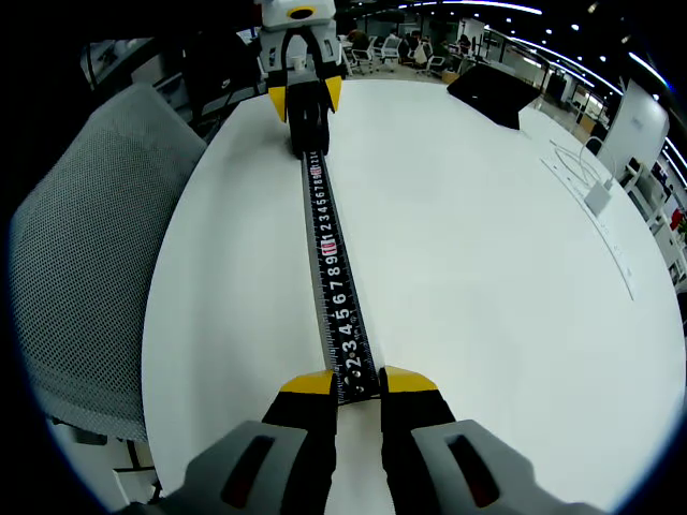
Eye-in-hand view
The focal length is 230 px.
[request] From this vantage point, how far off is point x=257, y=392?
[reply] 4.6 inches.
[request] How far is the blade at x=334, y=283 from where the picture was taken?
[reply] 5.8 inches.
[request] Depth to point x=524, y=160, please.
[reply] 10.6 inches.
[request] From the camera's point of view, how much farther is point x=430, y=117 than point x=340, y=294?
[reply] 7.2 inches.
[request] Could you estimate how far point x=493, y=300 is from the camera?
[reply] 5.8 inches.
[request] What's the distance to point x=470, y=258 from the camera position?
[reply] 6.6 inches.
[request] Report the point-to-point distance between the blade at x=334, y=283 and point x=164, y=265.
[reply] 6.9 inches.
